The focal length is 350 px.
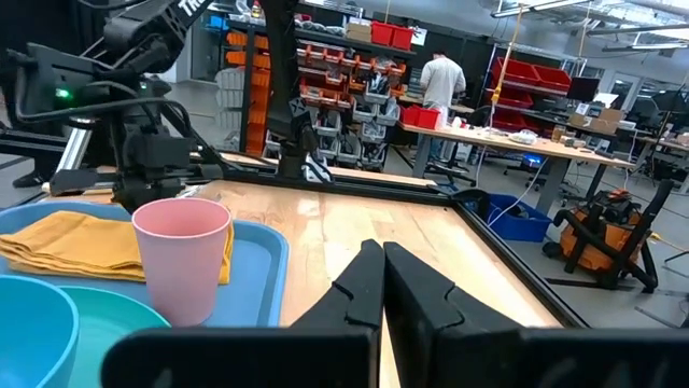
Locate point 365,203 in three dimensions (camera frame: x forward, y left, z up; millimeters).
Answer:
(692, -38, -14)

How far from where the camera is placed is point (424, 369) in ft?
0.21

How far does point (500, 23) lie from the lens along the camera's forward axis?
4507mm

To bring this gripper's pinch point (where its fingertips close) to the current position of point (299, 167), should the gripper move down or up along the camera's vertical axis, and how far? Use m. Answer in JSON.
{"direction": "up", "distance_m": 0.076}

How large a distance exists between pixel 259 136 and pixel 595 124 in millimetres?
3048

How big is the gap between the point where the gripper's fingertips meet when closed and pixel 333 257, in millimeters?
384

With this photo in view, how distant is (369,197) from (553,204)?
124.60 inches

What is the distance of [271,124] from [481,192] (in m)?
0.46

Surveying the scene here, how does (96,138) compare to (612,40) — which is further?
(612,40)

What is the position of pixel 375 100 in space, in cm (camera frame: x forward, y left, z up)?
(217.6, -18.1, 59.4)

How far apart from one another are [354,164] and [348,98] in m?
0.43

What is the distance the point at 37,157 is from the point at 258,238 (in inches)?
18.04

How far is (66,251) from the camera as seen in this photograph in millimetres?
365

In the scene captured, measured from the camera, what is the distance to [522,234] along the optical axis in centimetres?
266.7

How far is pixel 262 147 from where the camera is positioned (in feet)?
8.47

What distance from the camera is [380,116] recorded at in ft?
7.24

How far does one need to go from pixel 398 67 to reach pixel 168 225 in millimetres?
2048

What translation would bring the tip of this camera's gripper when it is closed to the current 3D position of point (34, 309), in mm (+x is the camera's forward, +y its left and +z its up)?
(120, 218, -57)

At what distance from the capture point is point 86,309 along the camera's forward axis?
0.29 metres

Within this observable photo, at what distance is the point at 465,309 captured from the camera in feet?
0.20

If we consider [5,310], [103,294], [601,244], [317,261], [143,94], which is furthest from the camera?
[601,244]

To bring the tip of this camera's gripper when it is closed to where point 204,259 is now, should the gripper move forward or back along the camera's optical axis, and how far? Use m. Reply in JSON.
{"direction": "forward", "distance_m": 0.184}

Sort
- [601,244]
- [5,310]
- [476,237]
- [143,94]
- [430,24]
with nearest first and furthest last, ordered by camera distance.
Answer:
[5,310] < [143,94] < [476,237] < [601,244] < [430,24]

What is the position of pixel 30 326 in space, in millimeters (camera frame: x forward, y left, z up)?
(230, 210, -87)

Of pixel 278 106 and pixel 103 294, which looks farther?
pixel 278 106

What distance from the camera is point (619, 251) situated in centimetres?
213.3

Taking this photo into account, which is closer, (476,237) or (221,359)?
(221,359)
